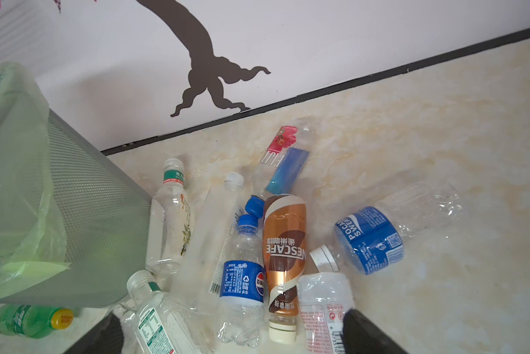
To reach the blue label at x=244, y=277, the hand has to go right.
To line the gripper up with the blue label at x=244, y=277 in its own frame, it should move 0.7 in to the right and 5.0 in down.
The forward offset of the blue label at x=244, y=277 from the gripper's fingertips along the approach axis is 5.7 in.
